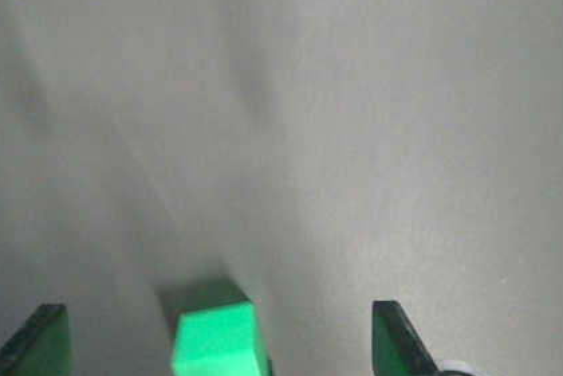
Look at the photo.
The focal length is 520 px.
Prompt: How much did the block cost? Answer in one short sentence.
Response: I can't tell the block's price from the photo.

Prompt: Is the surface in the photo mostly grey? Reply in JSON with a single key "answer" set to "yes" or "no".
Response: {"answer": "yes"}

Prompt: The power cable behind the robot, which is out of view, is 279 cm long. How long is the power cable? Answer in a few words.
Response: 279 cm

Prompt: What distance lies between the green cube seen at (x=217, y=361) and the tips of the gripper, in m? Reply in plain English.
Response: It's 0.049 m.

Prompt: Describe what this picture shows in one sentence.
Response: A bright green block sits on a plain grey surface between the two dark fingers of a gripper.

